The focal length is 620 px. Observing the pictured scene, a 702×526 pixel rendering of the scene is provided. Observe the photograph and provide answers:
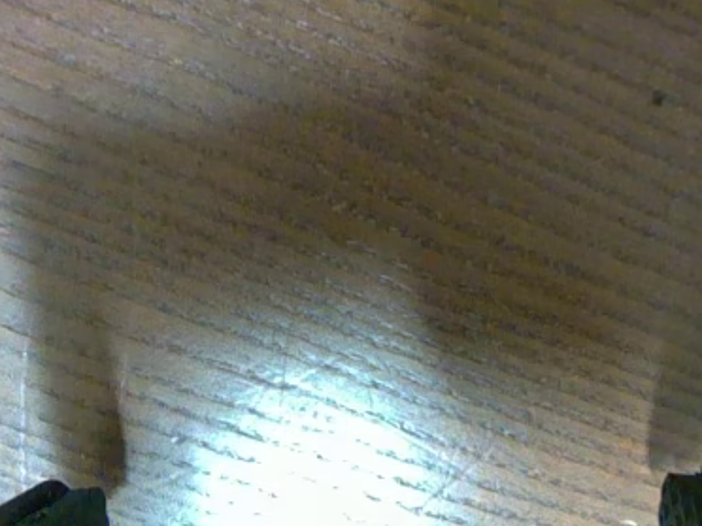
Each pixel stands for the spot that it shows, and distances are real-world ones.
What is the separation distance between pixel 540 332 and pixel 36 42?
0.083 metres

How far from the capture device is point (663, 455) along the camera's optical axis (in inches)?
3.98

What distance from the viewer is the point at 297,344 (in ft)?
0.314

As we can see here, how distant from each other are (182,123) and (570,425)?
0.077 metres

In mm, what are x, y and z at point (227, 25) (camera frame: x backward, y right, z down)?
(-85, -17, -32)

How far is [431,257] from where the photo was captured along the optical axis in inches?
3.64

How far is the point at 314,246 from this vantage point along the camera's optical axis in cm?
9.2

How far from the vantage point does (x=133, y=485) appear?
102 mm

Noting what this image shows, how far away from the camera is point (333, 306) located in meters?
0.094

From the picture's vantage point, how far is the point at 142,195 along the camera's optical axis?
0.090 m

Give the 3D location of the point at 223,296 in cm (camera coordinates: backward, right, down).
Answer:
(-9.4, -1.9, 0.5)

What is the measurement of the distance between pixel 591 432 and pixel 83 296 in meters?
0.084

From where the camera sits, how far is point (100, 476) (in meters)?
0.101

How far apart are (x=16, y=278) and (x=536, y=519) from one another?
0.307ft

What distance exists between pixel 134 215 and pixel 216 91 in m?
0.022

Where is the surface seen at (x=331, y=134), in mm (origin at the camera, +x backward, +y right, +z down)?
(-88, -3, -18)

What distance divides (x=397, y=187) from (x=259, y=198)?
20 mm

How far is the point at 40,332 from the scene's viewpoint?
3.75 inches
